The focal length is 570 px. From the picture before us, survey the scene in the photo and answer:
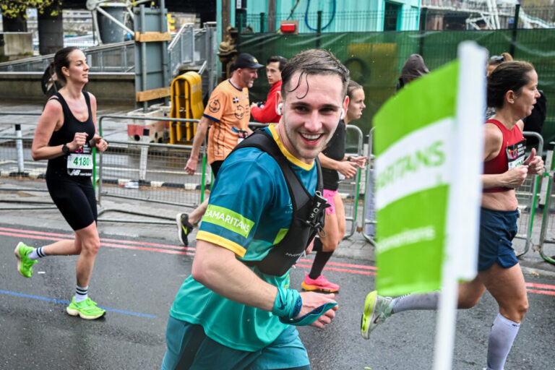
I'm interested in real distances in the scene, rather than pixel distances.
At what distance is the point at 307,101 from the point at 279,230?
0.49 metres

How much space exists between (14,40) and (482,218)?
29.2 metres

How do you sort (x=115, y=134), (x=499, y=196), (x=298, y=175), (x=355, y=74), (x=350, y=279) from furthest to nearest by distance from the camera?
(x=115, y=134), (x=355, y=74), (x=350, y=279), (x=499, y=196), (x=298, y=175)

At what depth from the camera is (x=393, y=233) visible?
122cm

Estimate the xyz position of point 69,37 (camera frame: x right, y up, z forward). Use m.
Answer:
(-22.47, 15.93, 61.91)

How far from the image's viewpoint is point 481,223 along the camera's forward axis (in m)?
3.34

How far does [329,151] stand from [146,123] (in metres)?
10.0

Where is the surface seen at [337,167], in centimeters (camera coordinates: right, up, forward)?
(49, 15, 473)

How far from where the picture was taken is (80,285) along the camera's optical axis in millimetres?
4621

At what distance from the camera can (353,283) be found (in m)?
5.54

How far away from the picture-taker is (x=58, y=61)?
4445mm

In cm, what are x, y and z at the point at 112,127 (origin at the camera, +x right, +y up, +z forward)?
(-476, 166, 1656)

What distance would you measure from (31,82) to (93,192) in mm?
20216

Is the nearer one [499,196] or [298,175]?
[298,175]

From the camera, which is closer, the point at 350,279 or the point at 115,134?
the point at 350,279

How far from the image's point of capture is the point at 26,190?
27.7 feet

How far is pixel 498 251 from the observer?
329 centimetres

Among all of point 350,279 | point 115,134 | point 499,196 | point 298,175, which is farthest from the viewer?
point 115,134

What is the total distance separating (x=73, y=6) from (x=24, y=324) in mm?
44575

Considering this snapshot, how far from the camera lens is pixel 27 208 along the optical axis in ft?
26.3

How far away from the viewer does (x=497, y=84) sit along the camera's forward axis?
3424 mm

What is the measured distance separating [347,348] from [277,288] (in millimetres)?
2501
